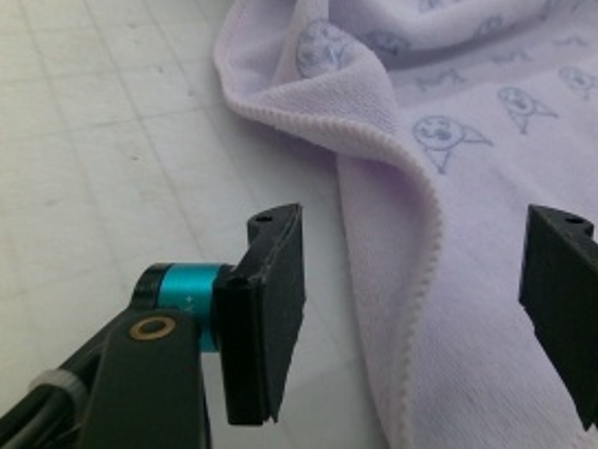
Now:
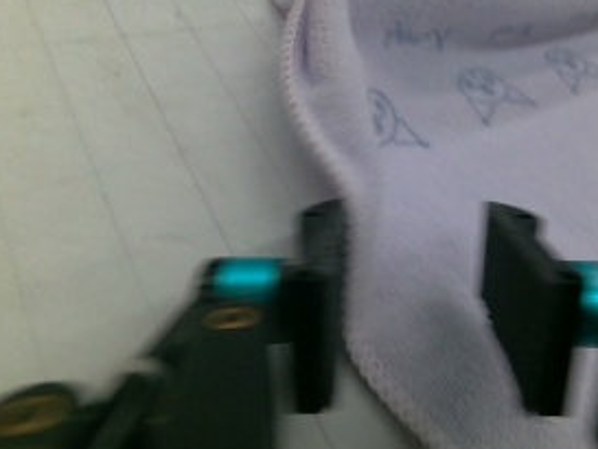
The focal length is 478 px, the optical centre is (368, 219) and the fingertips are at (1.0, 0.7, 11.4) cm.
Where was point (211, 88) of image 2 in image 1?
[223, 169]
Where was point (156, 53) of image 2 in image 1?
[170, 135]
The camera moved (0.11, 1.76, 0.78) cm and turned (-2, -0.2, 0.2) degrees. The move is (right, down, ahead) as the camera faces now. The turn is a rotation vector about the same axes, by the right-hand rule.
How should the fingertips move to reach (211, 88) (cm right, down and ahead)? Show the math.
Same point in image 1: (223, 169)
Lens distortion: small
Corrected for the turn = (223, 169) rotated by (2, 0.2, -0.2) degrees = (224, 153)
Shift in y = 153 - 88 = 65 px
Pixels from centre = 153 - 219 = -66 px
Depth = (focal length × move down - pixels from centre × move ahead) / shift = (478 × 1.76 - (-66) × 0.78) / 65 = (841.28 - (-51.48)) / 65 = 892.76 / 65 = 13.7 cm
Right of the camera = (x - centre x) × depth / focal length = (211 - 368) × 13.7 / 478 = -4.5 cm
Down from the camera = (y - centre y) × depth / focal length = (88 - 219) × 13.7 / 478 = -3.8 cm
From the fingertips = (right, down, depth) - fingertips = (-4.5, -3.8, 13.7) - (1.0, 0.7, 11.4) = (-5.5, -4.5, 2.3) cm
Between the fingers? no
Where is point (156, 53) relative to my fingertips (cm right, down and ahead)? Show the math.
Same point in image 1: (170, 135)
Lens distortion: small
Corrected for the turn = (170, 135) rotated by (2, 0.2, -0.2) degrees = (170, 119)
Shift in y = 119 - 53 = 66 px
Pixels from centre = 119 - 219 = -100 px
Depth = (focal length × move down - pixels from centre × move ahead) / shift = (478 × 1.76 - (-100) × 0.78) / 66 = (841.28 - (-78)) / 66 = 919.28 / 66 = 13.9 cm
Right of the camera = (x - centre x) × depth / focal length = (156 - 368) × 13.9 / 478 = -6.2 cm
Down from the camera = (y - centre y) × depth / focal length = (53 - 219) × 13.9 / 478 = -4.8 cm
From the fingertips = (right, down, depth) - fingertips = (-6.2, -4.8, 13.9) - (1.0, 0.7, 11.4) = (-7.2, -5.5, 2.5) cm
Between the fingers? no
